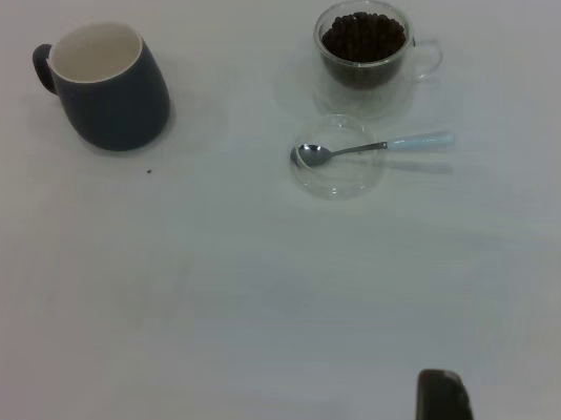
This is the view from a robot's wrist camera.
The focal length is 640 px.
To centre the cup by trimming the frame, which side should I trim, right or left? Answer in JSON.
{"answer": "right"}
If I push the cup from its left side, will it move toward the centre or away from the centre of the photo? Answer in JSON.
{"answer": "toward the centre"}
